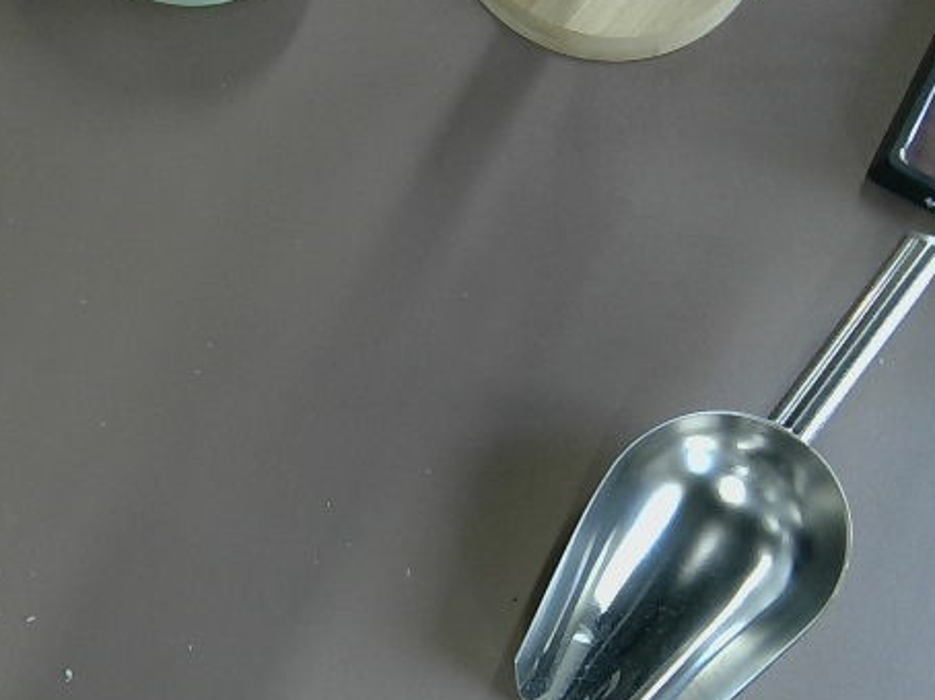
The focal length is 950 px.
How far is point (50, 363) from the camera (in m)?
0.40
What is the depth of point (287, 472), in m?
0.40
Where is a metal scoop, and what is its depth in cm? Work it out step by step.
Pixel: (690, 579)
Endpoints: (678, 419), (839, 579)
Span in pixels = √((839 − 678)² + (579 − 419)²) = 227 px
True span ≈ 8.6 cm
Distance = focal length × true span ÷ span in pixels = 950 × 8.6 ÷ 227 = 36.0 cm
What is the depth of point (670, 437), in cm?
36.5
